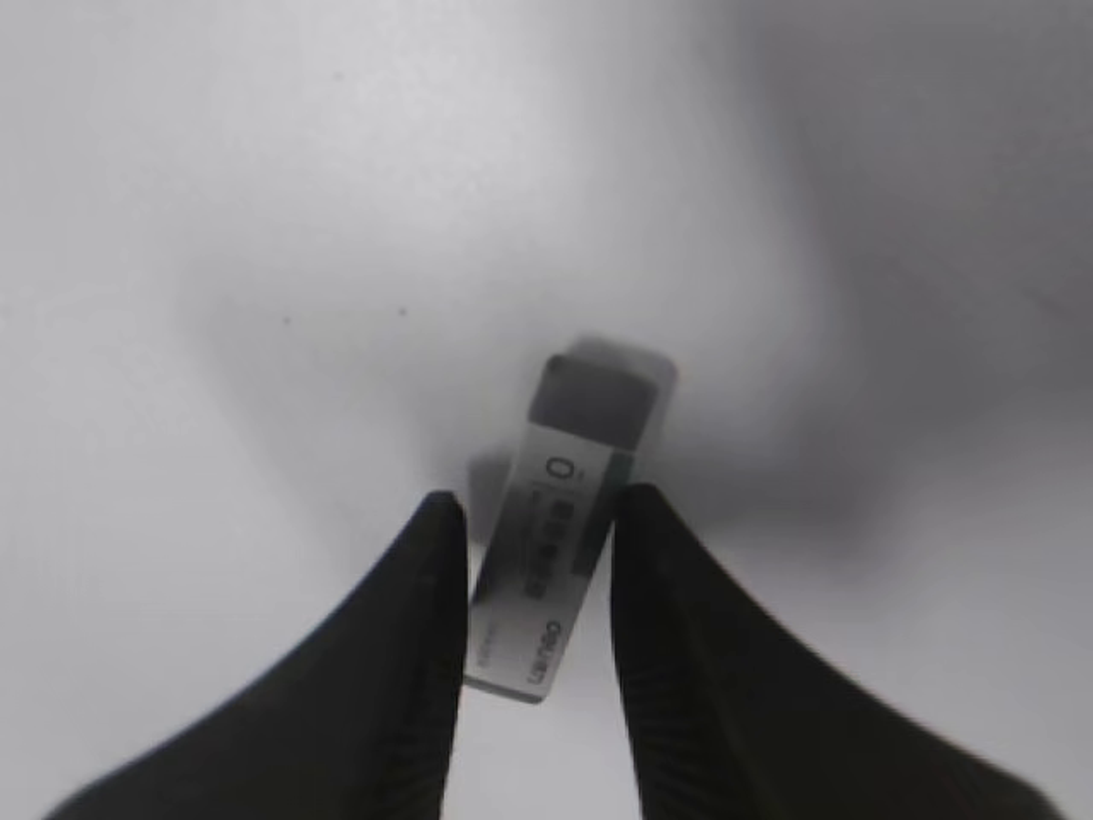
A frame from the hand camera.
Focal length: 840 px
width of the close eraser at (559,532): 15 mm
